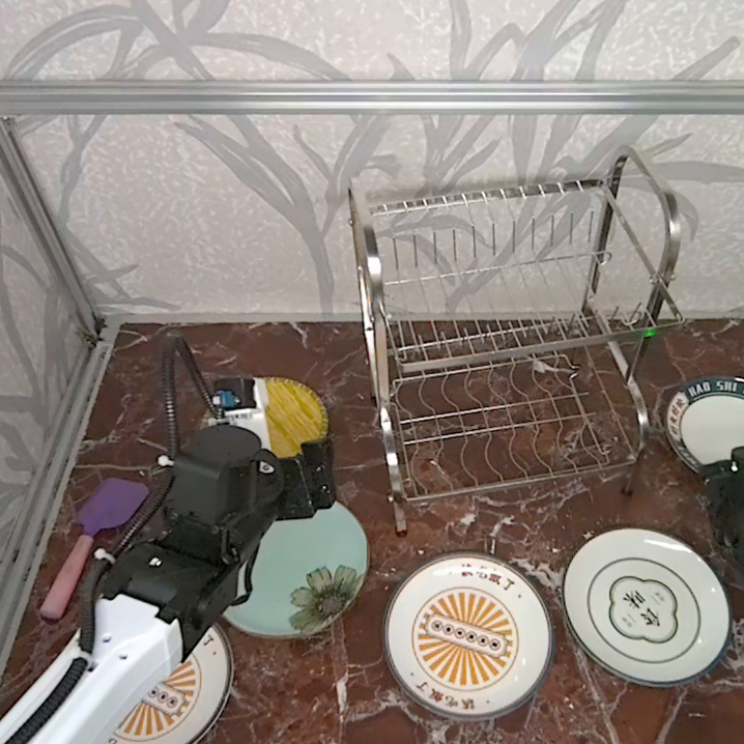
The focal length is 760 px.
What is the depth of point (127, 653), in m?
0.515
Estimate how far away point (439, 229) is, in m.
1.134
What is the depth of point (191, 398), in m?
1.142
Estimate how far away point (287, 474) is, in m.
0.717
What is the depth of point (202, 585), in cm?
56.8
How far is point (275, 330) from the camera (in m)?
1.238
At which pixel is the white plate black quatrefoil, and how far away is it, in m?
(648, 607), 0.928 m
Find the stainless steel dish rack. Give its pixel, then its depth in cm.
(505, 348), 76.2 cm
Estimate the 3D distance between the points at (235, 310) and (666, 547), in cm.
77.3
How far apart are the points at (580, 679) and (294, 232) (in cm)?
74.0
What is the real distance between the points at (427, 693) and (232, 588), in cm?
33.9
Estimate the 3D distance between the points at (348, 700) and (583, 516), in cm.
38.1
